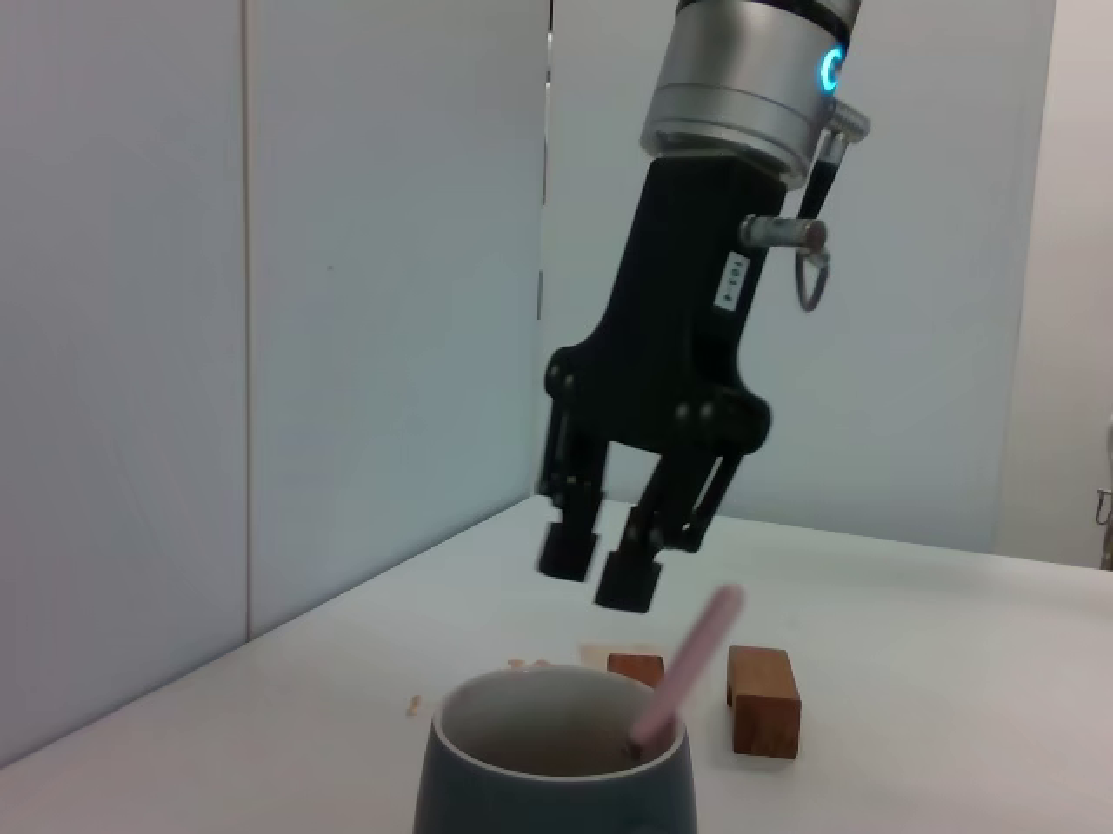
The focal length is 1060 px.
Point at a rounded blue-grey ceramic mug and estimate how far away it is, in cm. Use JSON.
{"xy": [527, 754], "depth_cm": 35.4}
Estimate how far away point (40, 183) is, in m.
0.457
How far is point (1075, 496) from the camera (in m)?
2.386
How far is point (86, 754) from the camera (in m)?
0.482
